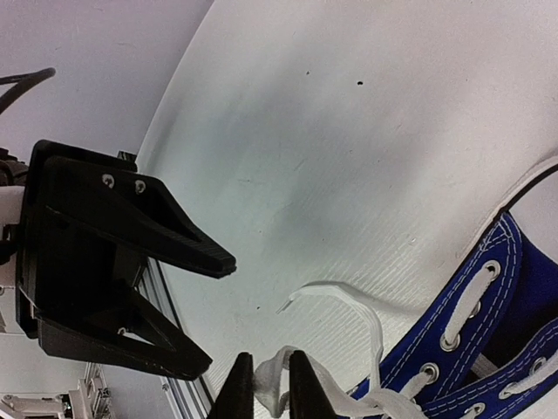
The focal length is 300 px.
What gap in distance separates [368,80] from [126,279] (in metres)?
0.215

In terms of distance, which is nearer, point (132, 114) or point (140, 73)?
point (140, 73)

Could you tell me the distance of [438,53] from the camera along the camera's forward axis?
6.49 inches

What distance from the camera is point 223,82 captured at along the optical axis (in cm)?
36.1

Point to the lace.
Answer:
(272, 384)

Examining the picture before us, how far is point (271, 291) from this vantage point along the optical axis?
25.2 centimetres

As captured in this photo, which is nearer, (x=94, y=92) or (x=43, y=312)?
(x=43, y=312)

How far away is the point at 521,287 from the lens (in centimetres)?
8.8

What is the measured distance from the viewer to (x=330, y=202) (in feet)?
0.723

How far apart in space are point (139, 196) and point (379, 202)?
0.146 m

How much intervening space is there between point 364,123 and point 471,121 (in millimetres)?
78

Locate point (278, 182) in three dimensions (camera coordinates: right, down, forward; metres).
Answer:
(0.005, -0.024, 0.263)

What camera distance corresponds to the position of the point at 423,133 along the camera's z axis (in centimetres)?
17.2

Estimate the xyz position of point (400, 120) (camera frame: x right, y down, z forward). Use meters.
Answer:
(0.086, -0.061, 0.185)

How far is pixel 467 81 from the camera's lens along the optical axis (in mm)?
150

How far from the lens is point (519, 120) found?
0.126m

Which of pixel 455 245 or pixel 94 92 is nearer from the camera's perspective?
pixel 455 245

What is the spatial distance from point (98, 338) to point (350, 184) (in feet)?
0.594
